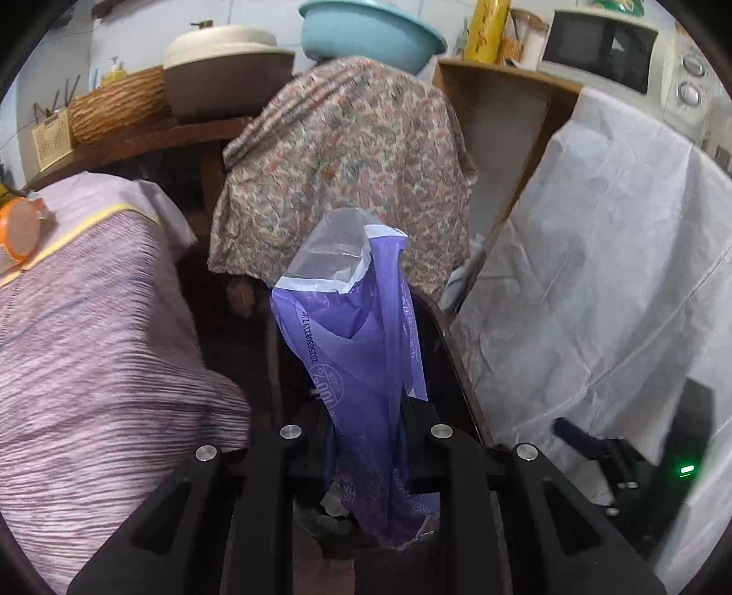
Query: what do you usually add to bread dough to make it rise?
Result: Yeast
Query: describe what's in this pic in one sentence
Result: A gripper holds a crumpled purple plastic bag over a dark bin in a cluttered kitchen, with a patterned cloth behind it, a striped cloth on the left and a white sheet on the right.
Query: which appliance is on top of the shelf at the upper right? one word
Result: Microwave
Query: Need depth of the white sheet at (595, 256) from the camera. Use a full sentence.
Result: The scene depth at the white sheet at (595, 256) is 0.273 m.
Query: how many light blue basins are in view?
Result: Just one
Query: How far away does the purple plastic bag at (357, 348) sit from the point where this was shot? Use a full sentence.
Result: The purple plastic bag at (357, 348) appears at a camera distance of 0.084 m.
